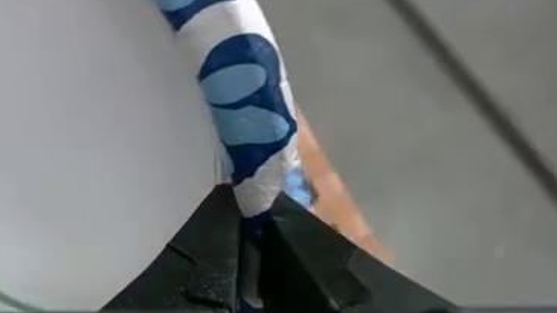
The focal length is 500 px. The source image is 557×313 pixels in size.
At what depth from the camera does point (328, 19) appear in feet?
5.36

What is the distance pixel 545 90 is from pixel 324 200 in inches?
63.40

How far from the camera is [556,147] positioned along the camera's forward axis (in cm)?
158.7

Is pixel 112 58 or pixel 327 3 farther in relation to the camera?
pixel 327 3

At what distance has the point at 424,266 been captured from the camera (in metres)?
1.35

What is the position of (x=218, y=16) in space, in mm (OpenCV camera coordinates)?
(-10, -23, 79)

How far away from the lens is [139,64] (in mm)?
122

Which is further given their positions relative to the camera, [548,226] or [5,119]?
[548,226]

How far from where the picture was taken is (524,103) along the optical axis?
163.5cm

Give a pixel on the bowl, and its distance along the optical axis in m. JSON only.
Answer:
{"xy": [14, 98], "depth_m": 0.140}

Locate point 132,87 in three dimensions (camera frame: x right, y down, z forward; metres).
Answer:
(-0.038, -0.018, 0.126)

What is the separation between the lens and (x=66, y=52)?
0.423ft

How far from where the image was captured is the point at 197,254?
73mm

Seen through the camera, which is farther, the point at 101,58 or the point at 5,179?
the point at 5,179

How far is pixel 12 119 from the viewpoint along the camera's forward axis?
0.469 ft

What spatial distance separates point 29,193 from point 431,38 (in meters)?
1.67

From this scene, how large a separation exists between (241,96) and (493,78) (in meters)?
1.73

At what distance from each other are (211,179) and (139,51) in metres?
0.04
